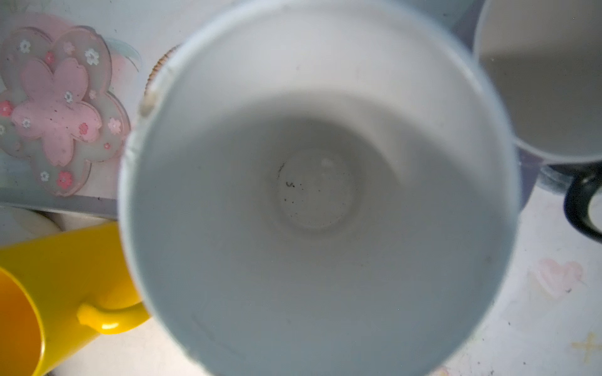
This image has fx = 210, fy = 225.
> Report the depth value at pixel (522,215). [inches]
about 7.2 in
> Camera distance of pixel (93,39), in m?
about 0.207 m
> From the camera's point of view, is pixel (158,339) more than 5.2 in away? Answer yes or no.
yes
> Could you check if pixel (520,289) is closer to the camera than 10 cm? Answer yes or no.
no
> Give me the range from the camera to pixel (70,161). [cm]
about 21.9 cm
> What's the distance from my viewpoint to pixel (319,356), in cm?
about 6.5 cm
